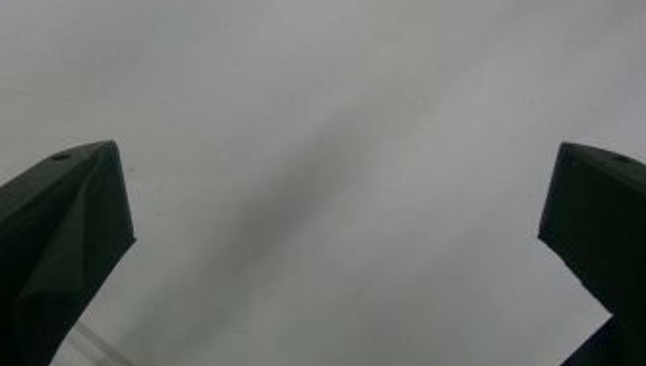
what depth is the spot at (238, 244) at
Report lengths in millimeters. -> 164
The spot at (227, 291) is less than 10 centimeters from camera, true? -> No
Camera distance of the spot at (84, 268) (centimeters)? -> 7.3
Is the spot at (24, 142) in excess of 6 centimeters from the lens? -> Yes
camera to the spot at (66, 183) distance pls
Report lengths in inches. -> 2.7
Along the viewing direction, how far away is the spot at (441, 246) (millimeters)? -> 176
